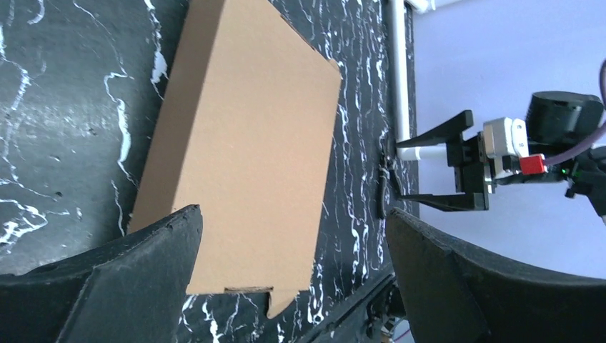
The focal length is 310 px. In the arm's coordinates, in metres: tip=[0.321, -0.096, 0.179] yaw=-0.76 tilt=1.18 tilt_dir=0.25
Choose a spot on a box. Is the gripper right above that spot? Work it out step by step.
Box: at (239, 157)
Spot straight below the gripper: (153, 200)
Offset right in the picture ≈ 0.056 m
Offset up in the picture ≈ 0.034 m
Picture right, in the arm's axes = (cos(yaw), sin(yaw)) = (cos(-0.76), sin(-0.76)) = (0.725, -0.689)
Picture up, in the arm's axes = (-sin(yaw), cos(yaw)) = (0.689, 0.725)
Move = offset right × picture right + offset up × picture up = 0.056 × (0.725, -0.689) + 0.034 × (0.689, 0.725) = (0.064, -0.014) m
Target = tip + move = (0.321, -0.096) + (0.064, -0.014) = (0.385, -0.110) m
Length of the move = √(0.064² + (-0.014)²) = 0.066 m
Lined up (within 0.02 m)? 0.066 ≥ 0.02, so no
